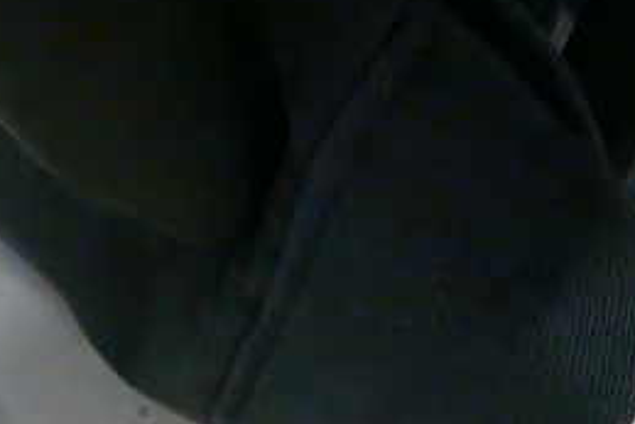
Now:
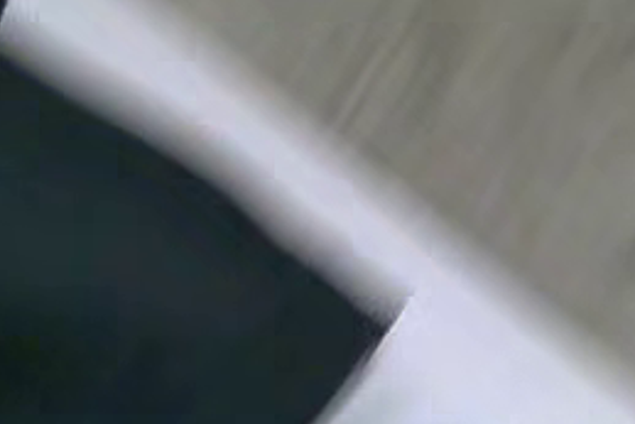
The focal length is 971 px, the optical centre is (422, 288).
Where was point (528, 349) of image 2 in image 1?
out of view
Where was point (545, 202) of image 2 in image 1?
out of view
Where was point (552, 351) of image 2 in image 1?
out of view
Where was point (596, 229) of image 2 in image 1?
out of view
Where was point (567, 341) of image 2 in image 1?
out of view
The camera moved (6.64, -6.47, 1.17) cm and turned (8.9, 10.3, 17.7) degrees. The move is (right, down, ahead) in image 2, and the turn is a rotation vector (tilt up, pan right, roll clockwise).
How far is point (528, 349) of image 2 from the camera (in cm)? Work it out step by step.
Same point in image 1: out of view, so can't triangulate
Estimated depth: about 55.5 cm
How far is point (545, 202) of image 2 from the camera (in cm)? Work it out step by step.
Same point in image 1: out of view, so can't triangulate
Estimated depth: about 59.3 cm
